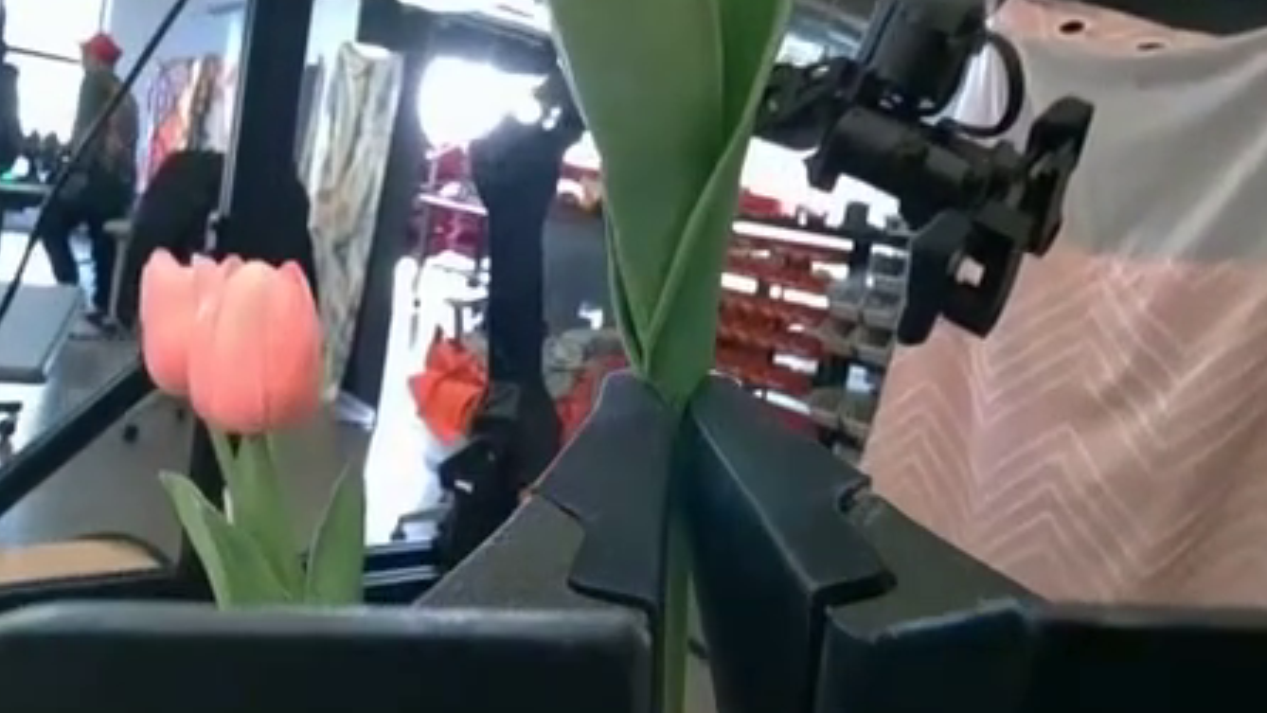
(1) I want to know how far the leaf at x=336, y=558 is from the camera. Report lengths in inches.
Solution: 9.5 in
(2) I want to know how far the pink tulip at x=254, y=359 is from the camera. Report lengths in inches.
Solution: 9.6 in
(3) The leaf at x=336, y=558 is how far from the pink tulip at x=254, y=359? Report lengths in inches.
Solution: 2.2 in
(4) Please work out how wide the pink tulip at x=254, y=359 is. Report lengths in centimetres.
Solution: 3.4 cm
